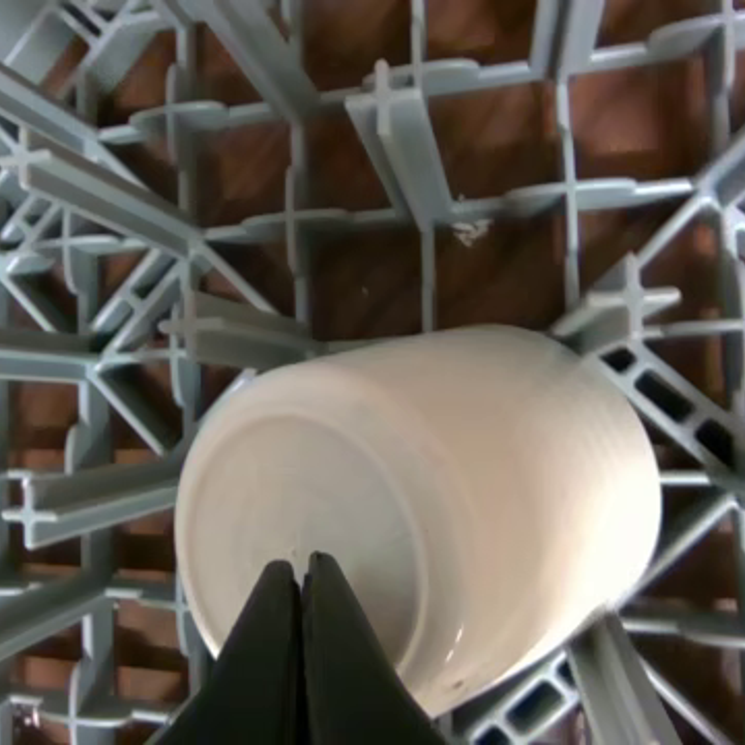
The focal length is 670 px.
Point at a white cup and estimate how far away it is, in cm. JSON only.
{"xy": [435, 456], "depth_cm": 9.3}
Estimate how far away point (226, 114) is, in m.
0.208
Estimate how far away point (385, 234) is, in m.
0.203
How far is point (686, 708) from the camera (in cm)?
17.0
